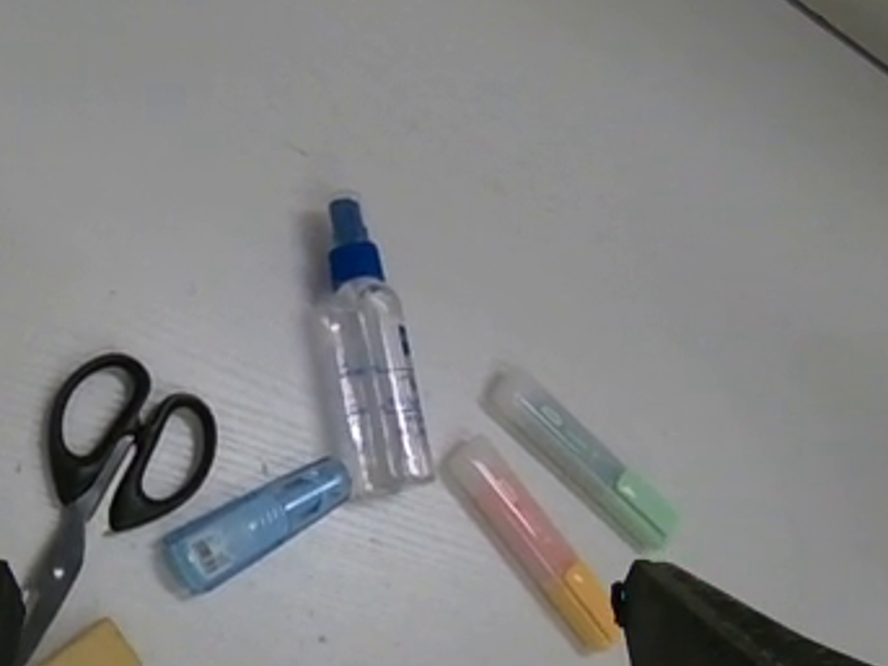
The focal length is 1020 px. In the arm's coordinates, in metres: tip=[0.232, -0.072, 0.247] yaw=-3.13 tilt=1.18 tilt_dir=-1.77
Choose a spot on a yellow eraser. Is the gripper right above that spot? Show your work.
Yellow eraser: at (97, 662)
Spot straight below the gripper: (37, 662)
Error right in the picture ≈ 0.020 m
Error up in the picture ≈ 0.001 m
Picture right, in the arm's axes = (cos(yaw), sin(yaw)) = (cos(-3.13), sin(-3.13)) = (-1.000, -0.012)
Picture up, in the arm's axes = (-sin(yaw), cos(yaw)) = (0.012, -1.000)
Move = error right · picture right + error up · picture up = 0.020 · (-1.000, -0.012) + 0.001 · (0.012, -1.000) = (-0.020, -0.001) m
New position = tip + move = (0.232, -0.072) + (-0.020, -0.001) = (0.212, -0.073) m
Length of the move = √((-0.020)² + (-0.001)²) = 0.02002 m
Lined up (within 0.02 m)? 0.02002 ≥ 0.02, so no
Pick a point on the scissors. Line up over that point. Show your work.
Scissors: at (84, 475)
Spot straight below the gripper: (37, 662)
Error right in the picture ≈ 0.012 m
Error up in the picture ≈ 0.069 m
Picture right, in the arm's axes = (cos(yaw), sin(yaw)) = (cos(-3.13), sin(-3.13)) = (-1.000, -0.012)
Picture up, in the arm's axes = (-sin(yaw), cos(yaw)) = (0.012, -1.000)
Move = error right · picture right + error up · picture up = 0.012 · (-1.000, -0.012) + 0.069 · (0.012, -1.000) = (-0.011, -0.069) m
New position = tip + move = (0.232, -0.072) + (-0.011, -0.069) = (0.221, -0.141) m
Length of the move = √((-0.011)² + (-0.069)²) = 0.070 m
Lined up before moving (within 0.02 m)? 0.070 ≥ 0.02, so no
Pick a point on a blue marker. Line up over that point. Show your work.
Blue marker: at (229, 540)
Spot straight below the gripper: (37, 662)
Error right in the picture ≈ 0.068 m
Error up in the picture ≈ 0.047 m
Picture right, in the arm's axes = (cos(yaw), sin(yaw)) = (cos(-3.13), sin(-3.13)) = (-1.000, -0.012)
Picture up, in the arm's axes = (-sin(yaw), cos(yaw)) = (0.012, -1.000)
Move = error right · picture right + error up · picture up = 0.068 · (-1.000, -0.012) + 0.047 · (0.012, -1.000) = (-0.067, -0.048) m
New position = tip + move = (0.232, -0.072) + (-0.067, -0.048) = (0.165, -0.120) m
Length of the move = √((-0.067)² + (-0.048)²) = 0.082 m
Lined up before moving (within 0.02 m)? 0.082 ≥ 0.02, so no
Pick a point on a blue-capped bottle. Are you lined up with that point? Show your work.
Blue-capped bottle: at (384, 449)
Spot straight below the gripper: (37, 662)
Error right in the picture ≈ 0.131 m
Error up in the picture ≈ 0.089 m
Picture right, in the arm's axes = (cos(yaw), sin(yaw)) = (cos(-3.13), sin(-3.13)) = (-1.000, -0.012)
Picture up, in the arm's axes = (-sin(yaw), cos(yaw)) = (0.012, -1.000)
Move = error right · picture right + error up · picture up = 0.131 · (-1.000, -0.012) + 0.089 · (0.012, -1.000) = (-0.130, -0.091) m
New position = tip + move = (0.232, -0.072) + (-0.130, -0.091) = (0.102, -0.163) m
Length of the move = √((-0.130)² + (-0.091)²) = 0.159 m
Lined up (within 0.02 m)? 0.159 ≥ 0.02, so no
